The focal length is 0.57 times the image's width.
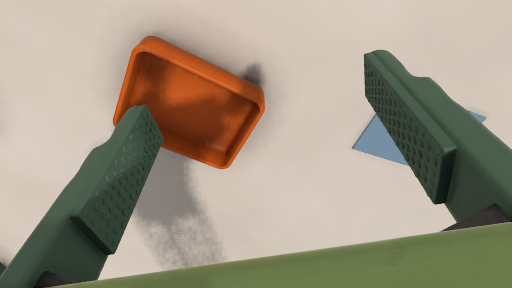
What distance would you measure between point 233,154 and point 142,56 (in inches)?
5.22

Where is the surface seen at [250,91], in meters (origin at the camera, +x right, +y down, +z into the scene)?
(-0.005, -0.051, 0.284)

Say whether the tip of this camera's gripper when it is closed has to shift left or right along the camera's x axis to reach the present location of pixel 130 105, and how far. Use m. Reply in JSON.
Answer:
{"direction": "left", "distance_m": 0.134}

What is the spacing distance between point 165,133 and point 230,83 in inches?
4.05

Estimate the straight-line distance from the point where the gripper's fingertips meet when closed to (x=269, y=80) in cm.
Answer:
16.8

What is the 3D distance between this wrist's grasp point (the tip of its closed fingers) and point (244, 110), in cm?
17.8

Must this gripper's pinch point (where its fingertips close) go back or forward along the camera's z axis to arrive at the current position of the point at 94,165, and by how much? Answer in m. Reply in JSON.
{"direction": "back", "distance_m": 0.035}

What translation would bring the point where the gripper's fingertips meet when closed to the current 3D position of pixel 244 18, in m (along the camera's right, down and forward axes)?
(-0.010, -0.093, 0.125)

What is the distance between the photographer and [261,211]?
0.429m

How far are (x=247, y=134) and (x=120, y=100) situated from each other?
12.7 centimetres

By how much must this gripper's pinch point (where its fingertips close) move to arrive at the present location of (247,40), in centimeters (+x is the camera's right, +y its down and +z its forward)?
(-0.7, -7.7, 13.7)

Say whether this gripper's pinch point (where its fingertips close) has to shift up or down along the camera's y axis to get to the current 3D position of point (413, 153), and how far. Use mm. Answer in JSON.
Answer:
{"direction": "down", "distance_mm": 24}

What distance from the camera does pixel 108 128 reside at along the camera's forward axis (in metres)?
0.342

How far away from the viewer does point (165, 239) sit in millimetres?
469

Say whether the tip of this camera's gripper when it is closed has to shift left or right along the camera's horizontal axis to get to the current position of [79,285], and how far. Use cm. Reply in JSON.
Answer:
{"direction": "left", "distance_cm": 3.2}

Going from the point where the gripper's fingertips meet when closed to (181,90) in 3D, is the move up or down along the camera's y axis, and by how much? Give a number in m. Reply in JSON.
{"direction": "up", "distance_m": 0.034}

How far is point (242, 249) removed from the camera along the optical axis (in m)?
0.485

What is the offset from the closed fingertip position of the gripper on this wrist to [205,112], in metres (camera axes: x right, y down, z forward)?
(-0.055, -0.013, 0.179)

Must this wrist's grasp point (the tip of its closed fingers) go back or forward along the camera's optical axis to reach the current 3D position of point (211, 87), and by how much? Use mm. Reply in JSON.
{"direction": "forward", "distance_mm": 161}

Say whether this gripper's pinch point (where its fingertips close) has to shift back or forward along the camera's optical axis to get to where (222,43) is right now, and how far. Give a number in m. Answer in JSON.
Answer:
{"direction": "forward", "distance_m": 0.138}
